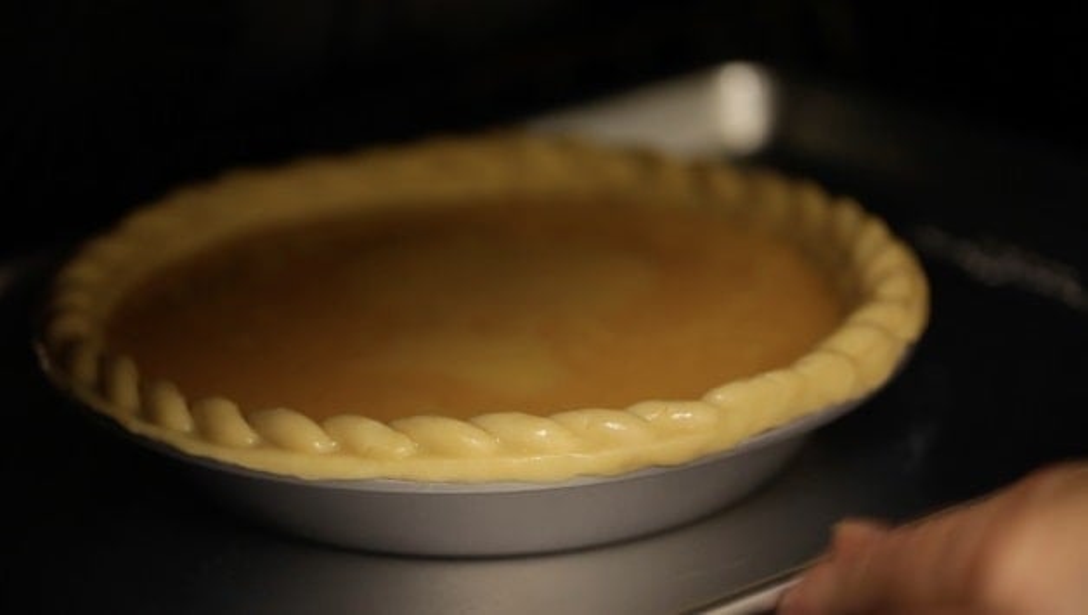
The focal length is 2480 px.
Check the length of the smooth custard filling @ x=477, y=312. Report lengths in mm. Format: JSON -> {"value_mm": 210}
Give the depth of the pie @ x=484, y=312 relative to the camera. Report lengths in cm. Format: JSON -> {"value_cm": 70.9}
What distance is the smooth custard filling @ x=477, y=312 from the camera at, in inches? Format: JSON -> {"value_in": 27.9}
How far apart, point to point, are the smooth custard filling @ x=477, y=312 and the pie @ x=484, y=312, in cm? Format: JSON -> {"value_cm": 0.2}
